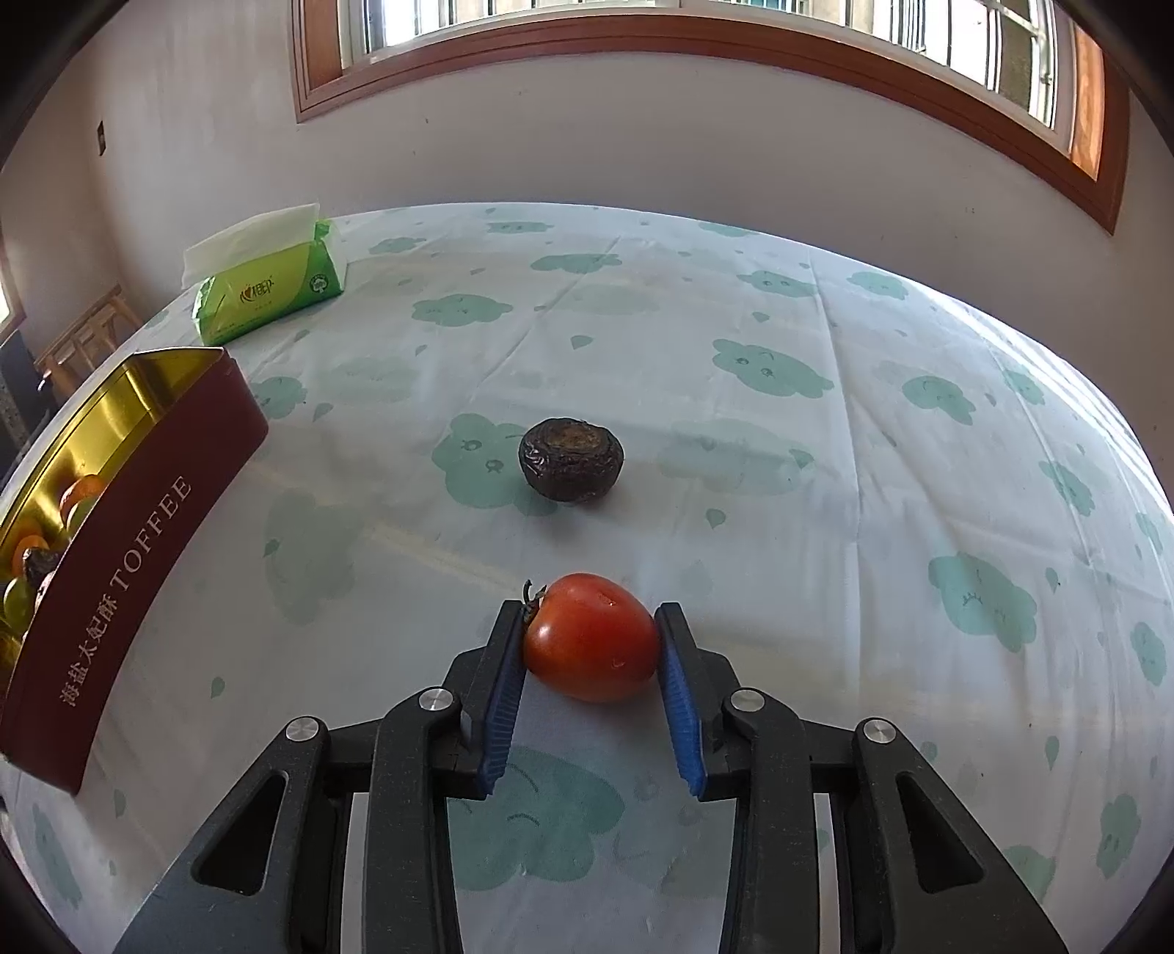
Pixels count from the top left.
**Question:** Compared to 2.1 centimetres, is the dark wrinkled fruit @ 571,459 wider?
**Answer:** yes

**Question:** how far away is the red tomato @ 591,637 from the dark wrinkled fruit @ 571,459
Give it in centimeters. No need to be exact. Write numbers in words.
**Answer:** seven centimetres

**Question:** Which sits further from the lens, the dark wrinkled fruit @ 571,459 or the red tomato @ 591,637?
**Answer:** the dark wrinkled fruit

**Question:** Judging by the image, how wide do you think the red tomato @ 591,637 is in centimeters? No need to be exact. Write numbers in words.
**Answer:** three centimetres

